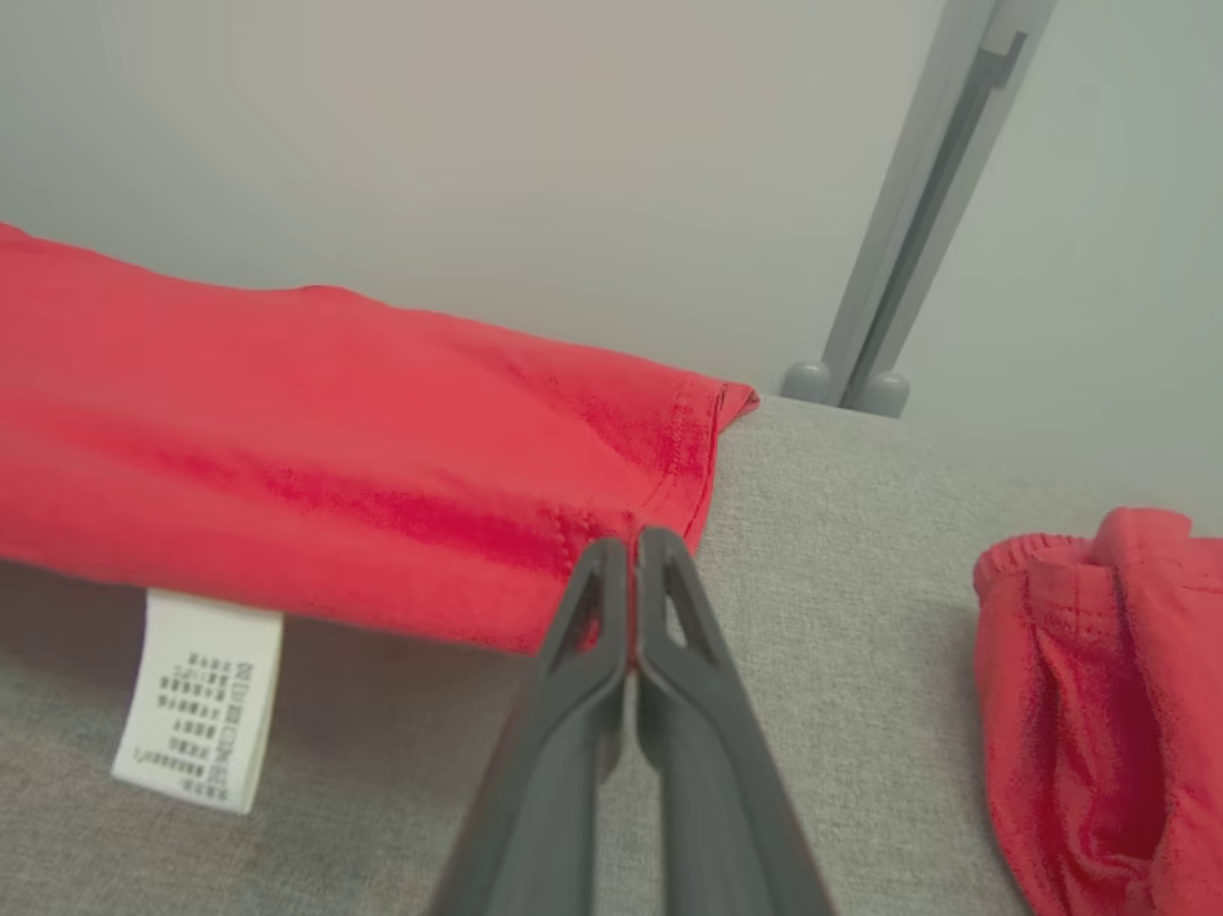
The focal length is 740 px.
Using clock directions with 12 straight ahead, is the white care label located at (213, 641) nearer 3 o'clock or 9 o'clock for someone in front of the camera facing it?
3 o'clock.

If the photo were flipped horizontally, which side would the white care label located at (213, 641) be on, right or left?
Right.

